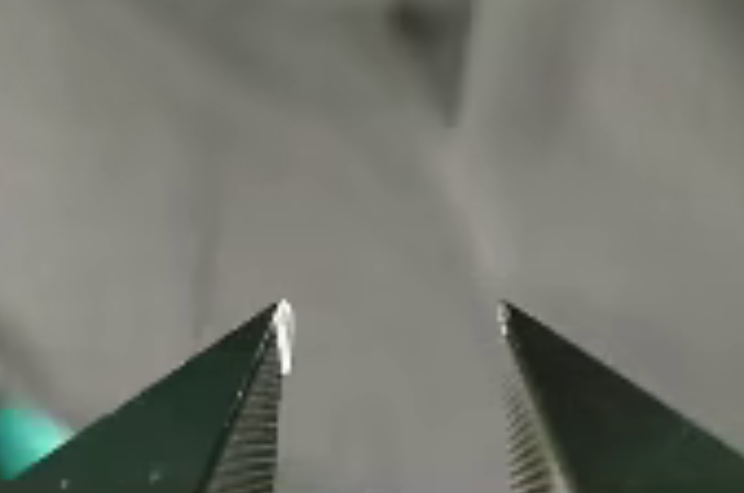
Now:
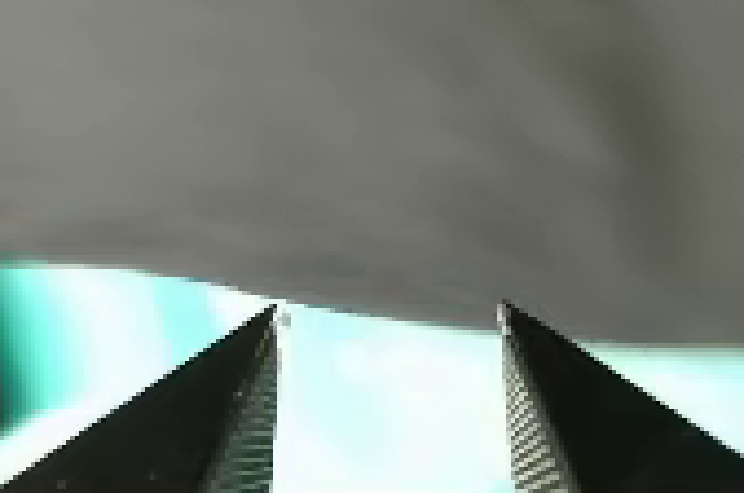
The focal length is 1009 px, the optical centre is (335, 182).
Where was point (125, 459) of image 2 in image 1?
on the gripper
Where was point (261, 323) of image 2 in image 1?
on the gripper
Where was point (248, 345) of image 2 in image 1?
on the gripper
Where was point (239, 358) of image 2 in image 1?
on the gripper
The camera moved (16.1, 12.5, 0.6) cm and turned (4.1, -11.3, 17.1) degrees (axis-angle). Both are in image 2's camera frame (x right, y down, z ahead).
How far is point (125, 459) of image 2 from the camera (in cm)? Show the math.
Same point in image 1: it moves with the camera, so can't triangulate
Estimated depth ≈ 11.1 cm
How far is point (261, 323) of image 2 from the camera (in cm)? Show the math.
Same point in image 1: it moves with the camera, so can't triangulate
Estimated depth ≈ 15.7 cm
